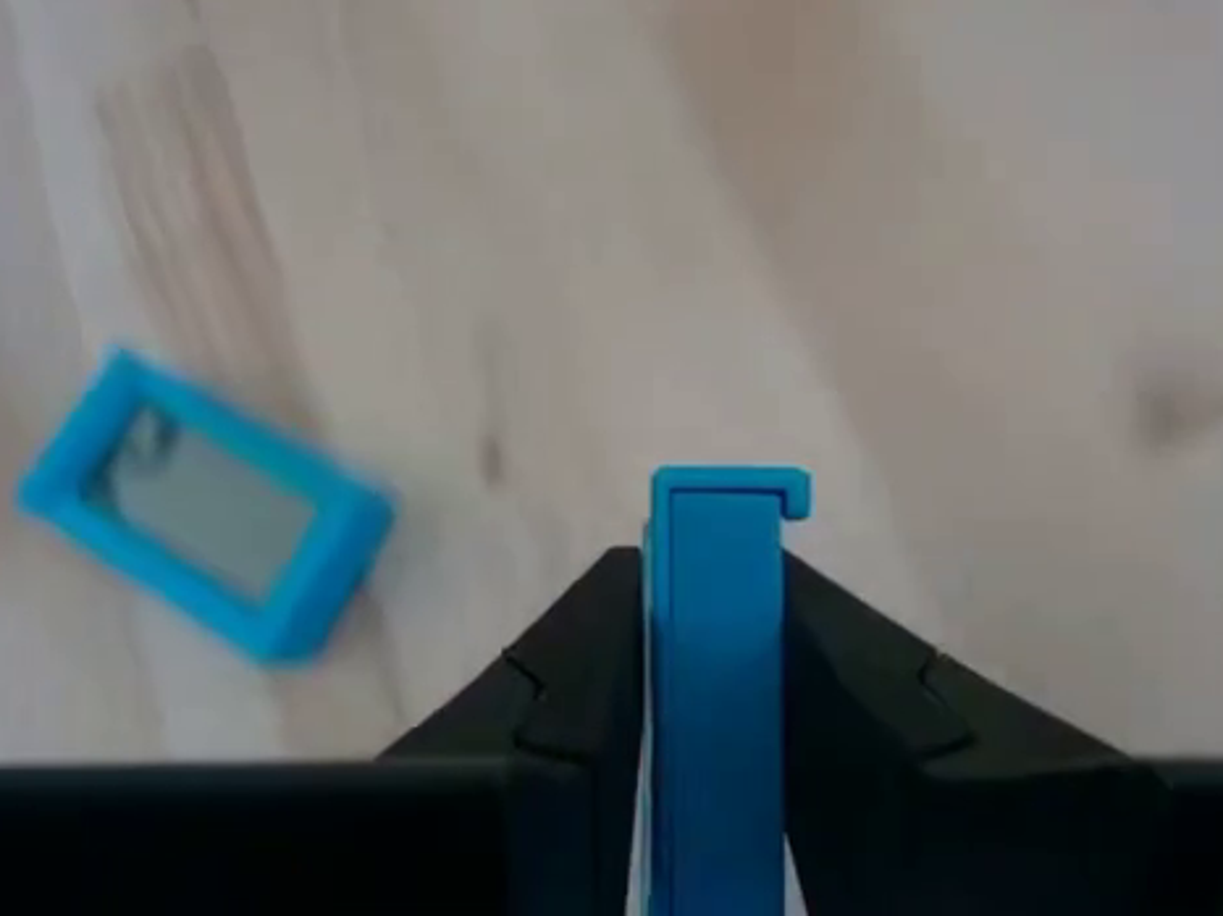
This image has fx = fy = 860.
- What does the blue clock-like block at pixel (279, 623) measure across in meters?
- 0.035 metres or so.
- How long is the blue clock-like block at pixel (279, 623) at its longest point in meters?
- I make the blue clock-like block at pixel (279, 623) about 0.064 metres.
